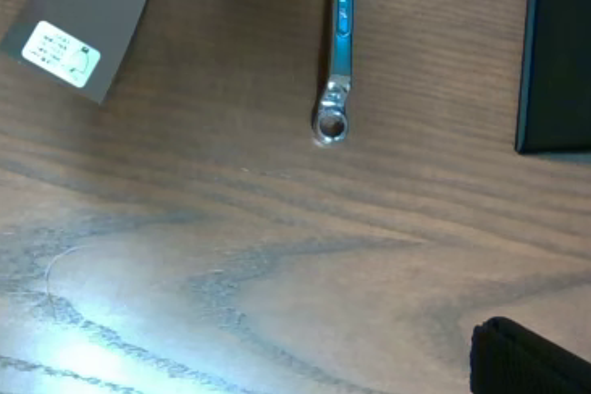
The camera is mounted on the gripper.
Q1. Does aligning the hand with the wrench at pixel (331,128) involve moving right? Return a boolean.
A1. true

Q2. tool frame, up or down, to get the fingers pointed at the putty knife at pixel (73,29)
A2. The gripper should go up.

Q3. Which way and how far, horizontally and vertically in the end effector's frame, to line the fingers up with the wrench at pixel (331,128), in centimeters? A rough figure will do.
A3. Shift 5 centimeters right and 2 centimeters down.

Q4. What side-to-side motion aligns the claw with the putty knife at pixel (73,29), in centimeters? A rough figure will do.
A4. I'd say 6 centimeters left.

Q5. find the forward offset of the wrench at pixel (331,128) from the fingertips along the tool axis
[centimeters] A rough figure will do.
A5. Approx. 15 centimeters.

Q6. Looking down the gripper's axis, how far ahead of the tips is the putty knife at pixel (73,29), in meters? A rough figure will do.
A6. Approximately 0.16 meters.

